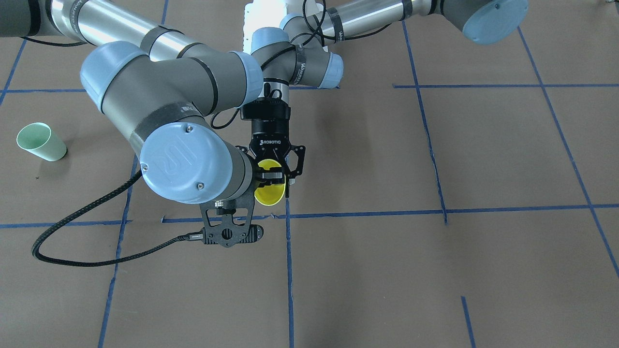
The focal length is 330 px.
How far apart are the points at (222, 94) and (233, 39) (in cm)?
73.7
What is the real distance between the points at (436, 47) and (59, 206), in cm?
117.2
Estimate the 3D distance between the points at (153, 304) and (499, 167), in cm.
93.9
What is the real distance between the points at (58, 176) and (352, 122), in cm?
78.4
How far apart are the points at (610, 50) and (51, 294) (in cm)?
176.9
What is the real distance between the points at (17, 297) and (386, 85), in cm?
106.7
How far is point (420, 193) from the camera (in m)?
0.879
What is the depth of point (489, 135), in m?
0.961
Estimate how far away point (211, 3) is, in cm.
112.3
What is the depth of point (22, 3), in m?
0.505
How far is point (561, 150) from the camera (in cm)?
95.4
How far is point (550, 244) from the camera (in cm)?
83.3
